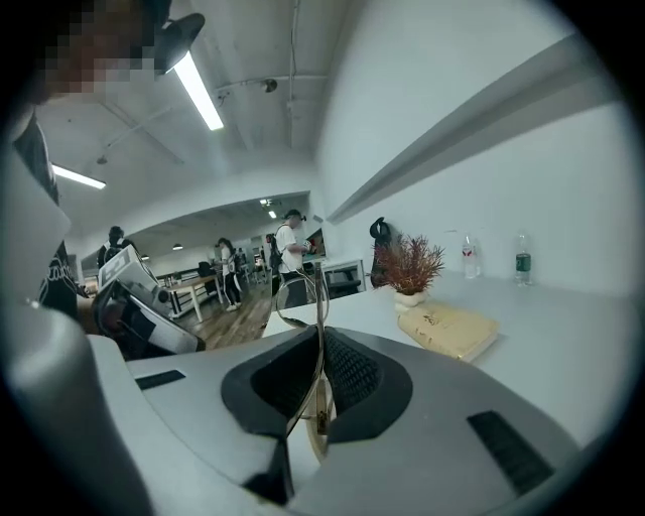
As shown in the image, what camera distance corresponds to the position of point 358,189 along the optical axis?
1361 millimetres

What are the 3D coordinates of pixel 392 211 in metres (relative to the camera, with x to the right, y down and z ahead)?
(0.565, -0.370, 1.153)

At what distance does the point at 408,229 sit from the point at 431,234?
21.3cm

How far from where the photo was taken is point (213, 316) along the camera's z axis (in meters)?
2.513

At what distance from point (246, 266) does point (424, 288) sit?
498.8cm

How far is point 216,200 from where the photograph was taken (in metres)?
2.463

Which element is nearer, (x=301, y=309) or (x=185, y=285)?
(x=301, y=309)

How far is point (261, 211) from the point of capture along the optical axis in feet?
14.919

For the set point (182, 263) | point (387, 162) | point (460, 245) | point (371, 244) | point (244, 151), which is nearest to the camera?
point (460, 245)

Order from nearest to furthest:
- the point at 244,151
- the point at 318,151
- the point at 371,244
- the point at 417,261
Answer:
the point at 417,261 → the point at 371,244 → the point at 318,151 → the point at 244,151

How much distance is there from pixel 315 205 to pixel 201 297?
3855 millimetres

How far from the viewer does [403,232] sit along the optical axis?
108.1cm

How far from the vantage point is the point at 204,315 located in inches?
101.62

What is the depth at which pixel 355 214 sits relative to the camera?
1.863 meters

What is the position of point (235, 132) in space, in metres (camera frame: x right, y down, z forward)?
(-1.564, -2.212, 2.045)

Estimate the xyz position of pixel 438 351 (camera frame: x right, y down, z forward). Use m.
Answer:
(0.235, 0.192, 0.236)

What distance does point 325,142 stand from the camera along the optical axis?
1890mm

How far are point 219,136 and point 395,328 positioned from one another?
3540 millimetres

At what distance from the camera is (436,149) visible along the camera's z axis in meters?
0.611

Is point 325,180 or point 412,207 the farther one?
point 325,180

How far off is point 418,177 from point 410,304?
826mm

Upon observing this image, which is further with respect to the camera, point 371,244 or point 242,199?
point 242,199

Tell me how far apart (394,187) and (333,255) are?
1975 millimetres
